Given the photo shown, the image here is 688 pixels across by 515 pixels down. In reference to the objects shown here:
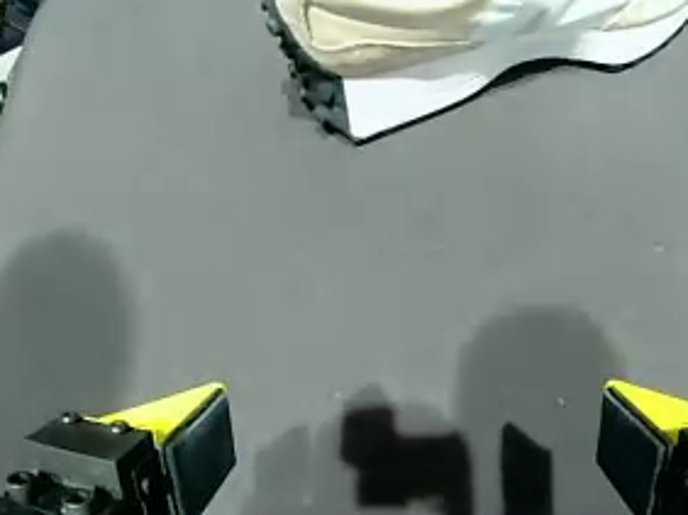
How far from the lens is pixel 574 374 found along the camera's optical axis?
208mm

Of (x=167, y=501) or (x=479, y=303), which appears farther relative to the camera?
(x=479, y=303)

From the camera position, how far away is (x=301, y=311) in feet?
0.796

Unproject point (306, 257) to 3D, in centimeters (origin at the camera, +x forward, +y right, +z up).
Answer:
(25.1, -1.8, 0.0)

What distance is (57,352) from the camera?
262mm

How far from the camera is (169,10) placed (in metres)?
0.332

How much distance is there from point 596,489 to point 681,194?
15.2cm

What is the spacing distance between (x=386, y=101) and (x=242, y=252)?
0.105 m

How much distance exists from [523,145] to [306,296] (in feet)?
0.433

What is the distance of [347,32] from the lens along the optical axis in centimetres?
21.0

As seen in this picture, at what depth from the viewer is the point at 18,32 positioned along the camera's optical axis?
1247 millimetres

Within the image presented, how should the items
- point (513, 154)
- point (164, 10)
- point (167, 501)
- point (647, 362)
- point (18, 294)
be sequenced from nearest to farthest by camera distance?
point (167, 501) < point (647, 362) < point (513, 154) < point (18, 294) < point (164, 10)

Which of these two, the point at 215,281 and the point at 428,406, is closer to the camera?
the point at 428,406

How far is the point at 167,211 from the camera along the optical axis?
276 mm

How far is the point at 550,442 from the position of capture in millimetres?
202

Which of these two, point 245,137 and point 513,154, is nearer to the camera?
point 513,154

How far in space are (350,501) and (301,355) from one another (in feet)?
0.232

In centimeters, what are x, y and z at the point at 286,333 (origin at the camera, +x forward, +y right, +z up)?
(24.1, -2.7, -3.5)

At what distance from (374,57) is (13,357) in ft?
0.889

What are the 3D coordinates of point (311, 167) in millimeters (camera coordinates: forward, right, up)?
(266, -18, 47)

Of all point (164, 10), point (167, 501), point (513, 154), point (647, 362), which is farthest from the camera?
point (164, 10)

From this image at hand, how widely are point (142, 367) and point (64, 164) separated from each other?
15.1 centimetres

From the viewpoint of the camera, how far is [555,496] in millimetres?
194
